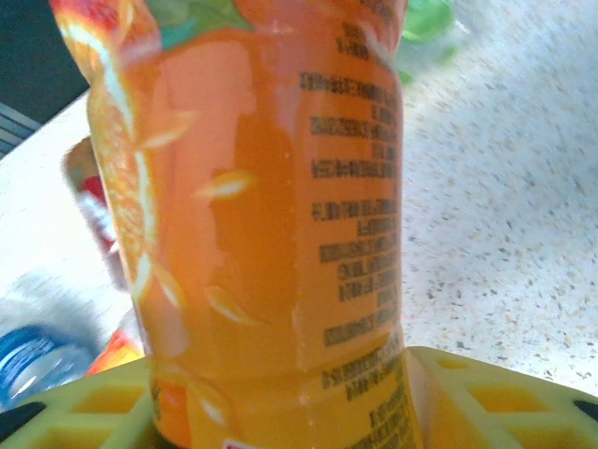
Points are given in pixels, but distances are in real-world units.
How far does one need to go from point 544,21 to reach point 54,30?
1.470 ft

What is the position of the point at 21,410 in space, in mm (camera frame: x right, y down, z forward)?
(-47, 31, 61)

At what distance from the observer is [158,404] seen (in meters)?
0.061

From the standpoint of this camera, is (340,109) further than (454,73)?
No

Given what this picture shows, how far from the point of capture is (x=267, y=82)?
5.4 centimetres

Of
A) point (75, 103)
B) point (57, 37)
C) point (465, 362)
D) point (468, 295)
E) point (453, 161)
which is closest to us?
point (465, 362)

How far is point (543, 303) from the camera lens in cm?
19.2

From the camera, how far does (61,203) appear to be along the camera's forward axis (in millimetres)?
399

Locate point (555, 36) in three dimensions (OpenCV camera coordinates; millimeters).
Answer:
(162, -122, 230)

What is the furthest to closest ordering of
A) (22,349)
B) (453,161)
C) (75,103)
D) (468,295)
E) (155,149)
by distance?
(75,103), (22,349), (453,161), (468,295), (155,149)

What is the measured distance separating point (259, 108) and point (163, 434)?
0.191 ft

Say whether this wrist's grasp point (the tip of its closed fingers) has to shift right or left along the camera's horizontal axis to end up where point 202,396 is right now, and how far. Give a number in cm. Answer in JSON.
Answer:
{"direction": "left", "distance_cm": 1.7}

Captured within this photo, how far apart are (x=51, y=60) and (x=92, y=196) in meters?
0.255

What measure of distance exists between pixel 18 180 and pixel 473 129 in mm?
513

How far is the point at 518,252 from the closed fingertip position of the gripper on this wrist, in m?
0.166

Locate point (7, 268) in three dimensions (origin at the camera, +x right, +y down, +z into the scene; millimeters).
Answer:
(-328, 46, 406)

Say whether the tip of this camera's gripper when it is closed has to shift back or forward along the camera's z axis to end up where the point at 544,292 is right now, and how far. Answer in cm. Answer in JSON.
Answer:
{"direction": "forward", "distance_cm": 10.0}

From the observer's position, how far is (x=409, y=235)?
0.232 metres

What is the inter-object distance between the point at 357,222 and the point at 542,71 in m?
0.238

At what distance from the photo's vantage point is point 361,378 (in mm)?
62

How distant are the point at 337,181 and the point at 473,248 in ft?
0.600

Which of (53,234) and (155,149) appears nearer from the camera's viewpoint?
(155,149)

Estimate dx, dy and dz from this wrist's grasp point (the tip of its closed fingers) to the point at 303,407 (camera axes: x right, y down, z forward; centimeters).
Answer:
(-0.1, -0.7, -3.6)

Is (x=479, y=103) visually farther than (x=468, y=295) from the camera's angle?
Yes

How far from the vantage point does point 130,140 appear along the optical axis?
0.057 metres

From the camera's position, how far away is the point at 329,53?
0.057 metres

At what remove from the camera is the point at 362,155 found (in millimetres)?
63
